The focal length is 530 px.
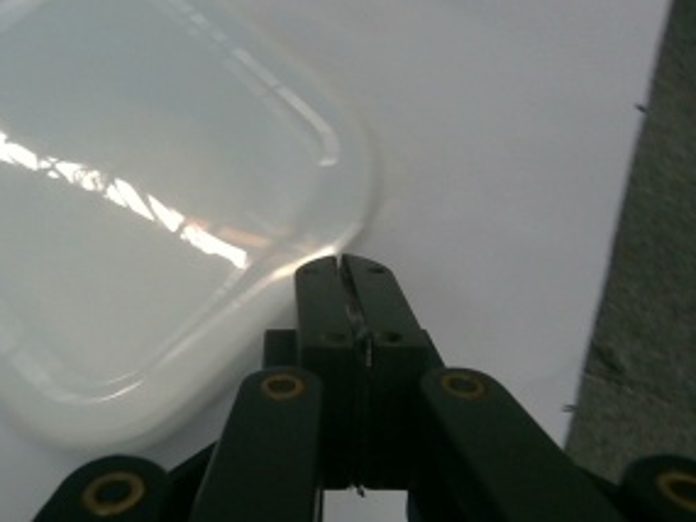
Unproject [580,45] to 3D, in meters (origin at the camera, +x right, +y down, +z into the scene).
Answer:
(0.097, -0.092, 0.236)

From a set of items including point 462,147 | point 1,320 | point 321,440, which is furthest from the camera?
point 462,147

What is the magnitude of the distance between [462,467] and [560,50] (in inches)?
8.70

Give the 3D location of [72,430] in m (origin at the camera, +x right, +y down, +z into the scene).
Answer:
(-0.096, 0.059, 0.175)

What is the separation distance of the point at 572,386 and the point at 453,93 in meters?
0.123

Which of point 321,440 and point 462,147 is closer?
point 321,440

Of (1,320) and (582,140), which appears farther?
(582,140)

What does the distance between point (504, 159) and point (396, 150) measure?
43 mm

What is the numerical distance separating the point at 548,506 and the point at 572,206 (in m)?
0.185

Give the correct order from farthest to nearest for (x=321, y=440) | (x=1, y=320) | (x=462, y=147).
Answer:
(x=462, y=147) > (x=1, y=320) > (x=321, y=440)

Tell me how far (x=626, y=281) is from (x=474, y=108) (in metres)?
0.935

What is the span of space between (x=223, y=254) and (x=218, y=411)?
57mm

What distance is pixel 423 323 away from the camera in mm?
199

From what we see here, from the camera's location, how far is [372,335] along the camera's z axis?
8.4 centimetres

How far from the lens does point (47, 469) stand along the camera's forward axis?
172mm

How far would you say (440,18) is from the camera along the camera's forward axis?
23.2cm

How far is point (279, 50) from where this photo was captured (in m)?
0.220

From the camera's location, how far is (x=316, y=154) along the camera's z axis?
0.691 feet

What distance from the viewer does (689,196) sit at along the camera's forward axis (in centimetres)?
109.3

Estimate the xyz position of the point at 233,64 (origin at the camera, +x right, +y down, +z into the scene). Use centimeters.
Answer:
(-4.8, -8.1, 21.6)

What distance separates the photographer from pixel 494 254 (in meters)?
0.210

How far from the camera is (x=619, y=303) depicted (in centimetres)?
101.9

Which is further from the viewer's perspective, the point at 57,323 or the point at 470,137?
the point at 470,137
